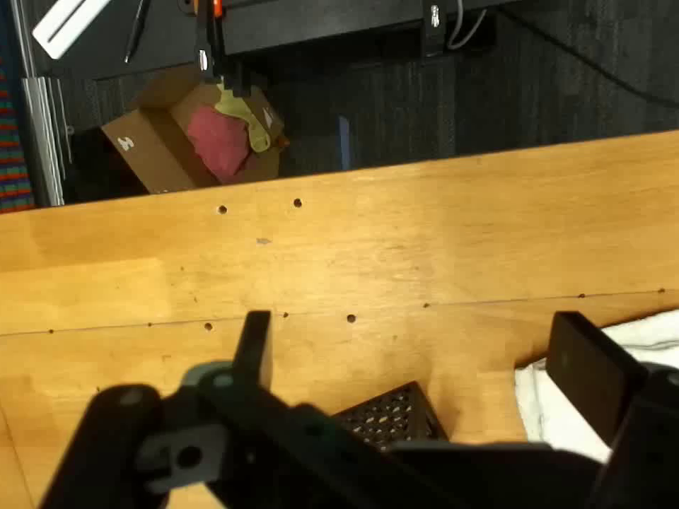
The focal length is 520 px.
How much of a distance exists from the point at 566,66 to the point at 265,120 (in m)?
0.730

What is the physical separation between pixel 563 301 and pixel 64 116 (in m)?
1.471

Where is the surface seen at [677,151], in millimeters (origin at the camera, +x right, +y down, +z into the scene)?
(289, -88, 461)

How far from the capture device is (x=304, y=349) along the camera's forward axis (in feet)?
1.826

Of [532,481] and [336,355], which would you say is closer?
[532,481]

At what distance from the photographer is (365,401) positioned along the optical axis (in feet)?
1.843

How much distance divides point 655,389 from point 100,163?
1.541m

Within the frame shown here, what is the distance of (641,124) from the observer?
4.183 ft

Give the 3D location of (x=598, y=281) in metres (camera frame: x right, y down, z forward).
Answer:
(0.242, 0.026, 0.498)

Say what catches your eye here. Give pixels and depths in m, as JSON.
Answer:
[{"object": "cardboard box", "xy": [156, 141], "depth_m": 1.236}]

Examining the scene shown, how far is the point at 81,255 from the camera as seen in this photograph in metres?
0.568

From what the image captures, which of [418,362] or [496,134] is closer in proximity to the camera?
[418,362]

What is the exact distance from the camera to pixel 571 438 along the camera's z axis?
0.535 meters

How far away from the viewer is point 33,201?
137.2cm

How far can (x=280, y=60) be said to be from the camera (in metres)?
1.355

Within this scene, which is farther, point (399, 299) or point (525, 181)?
point (399, 299)

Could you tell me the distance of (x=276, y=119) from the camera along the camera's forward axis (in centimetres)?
127.7

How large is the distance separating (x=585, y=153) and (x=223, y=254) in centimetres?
35.9
